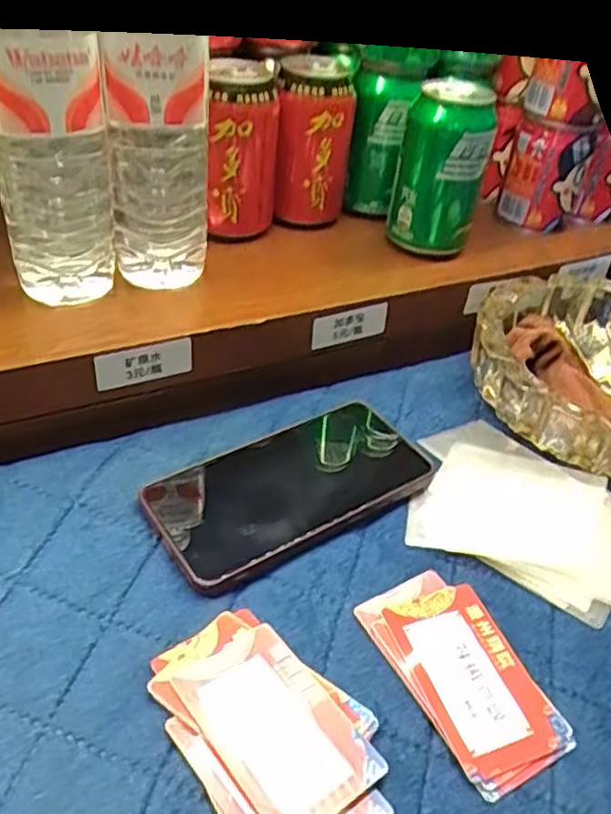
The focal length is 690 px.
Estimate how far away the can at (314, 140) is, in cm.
52.4
